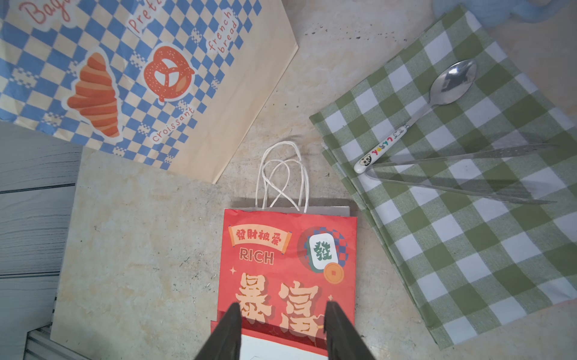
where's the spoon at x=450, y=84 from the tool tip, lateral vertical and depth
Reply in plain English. 19.9 cm right, 8.7 cm up and 21.3 cm forward, relative to the hand.
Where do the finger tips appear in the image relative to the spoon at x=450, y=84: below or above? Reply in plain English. The finger tips appear below the spoon at x=450, y=84 in the image.
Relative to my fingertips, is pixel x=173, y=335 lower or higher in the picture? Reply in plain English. In the picture, pixel x=173, y=335 appears lower than the fingertips.
